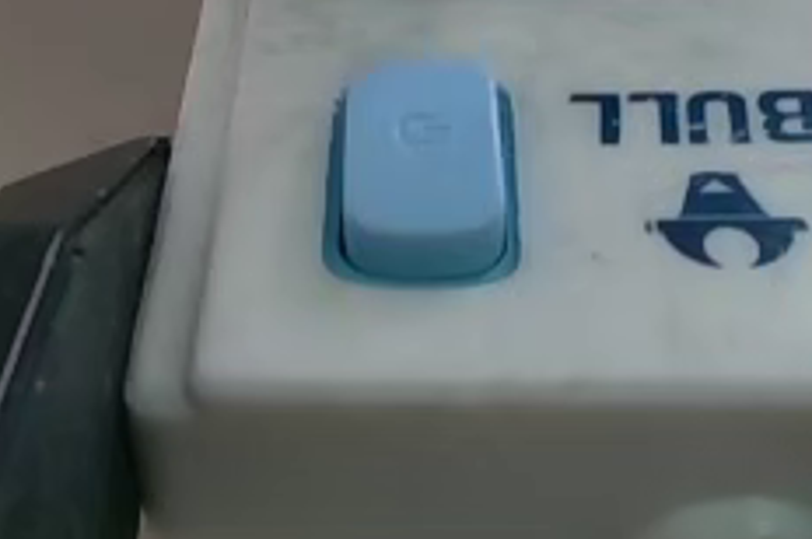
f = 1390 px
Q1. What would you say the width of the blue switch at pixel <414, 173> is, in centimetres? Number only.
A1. 1.2

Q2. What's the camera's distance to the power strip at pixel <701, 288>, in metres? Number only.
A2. 0.090

